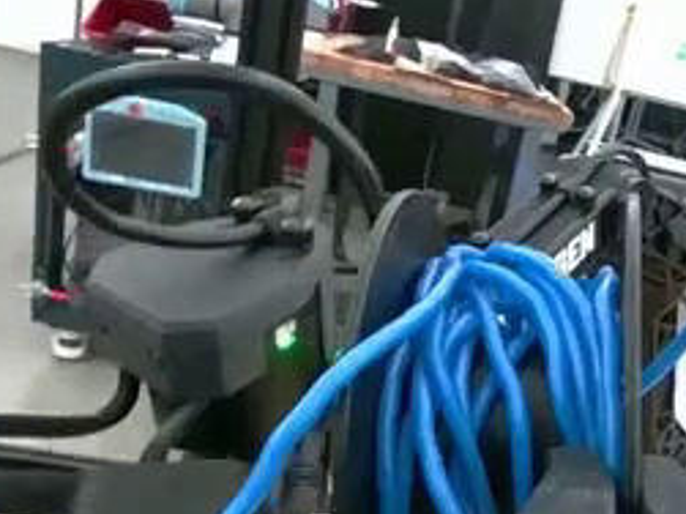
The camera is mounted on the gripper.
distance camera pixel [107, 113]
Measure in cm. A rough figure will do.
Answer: 241 centimeters.
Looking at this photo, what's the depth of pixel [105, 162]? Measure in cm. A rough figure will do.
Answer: 246 centimeters.
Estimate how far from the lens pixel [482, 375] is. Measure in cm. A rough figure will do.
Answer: 12 centimeters.
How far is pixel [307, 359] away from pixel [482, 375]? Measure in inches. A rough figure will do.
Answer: 8 inches.
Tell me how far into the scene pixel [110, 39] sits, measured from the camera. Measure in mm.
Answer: 2559 millimeters.
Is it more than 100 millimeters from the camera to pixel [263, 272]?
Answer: Yes.
